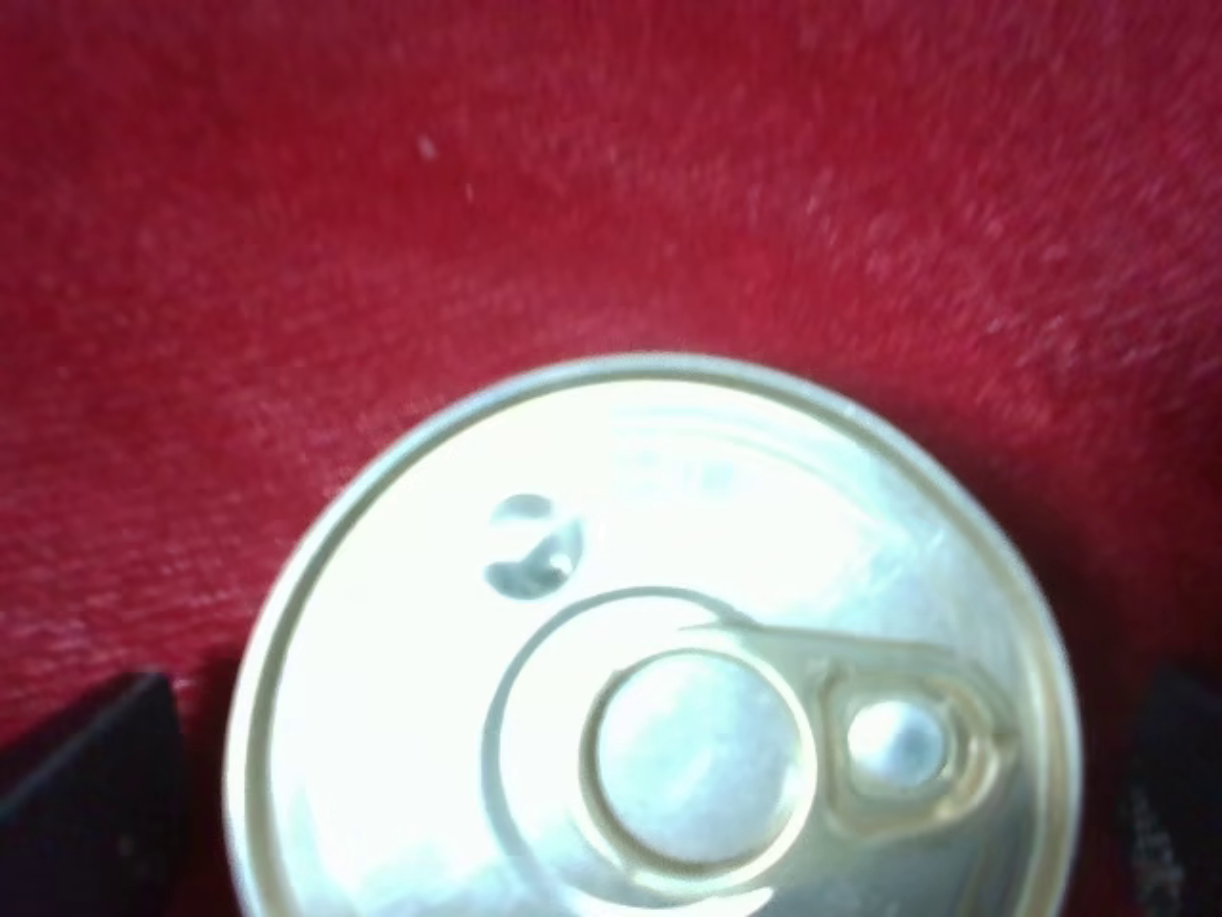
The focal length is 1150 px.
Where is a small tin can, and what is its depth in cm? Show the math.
Position in the image: (652, 635)
Endpoints: (252, 636), (1056, 636)
Apparent span = 1056 - 252 = 804 px
Actual span ≈ 6.6 cm
Depth = focal length · actual span / apparent span = 1150 · 6.6 / 804 = 9.4 cm
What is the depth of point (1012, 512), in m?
0.127
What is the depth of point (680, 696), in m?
0.095
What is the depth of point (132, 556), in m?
0.130
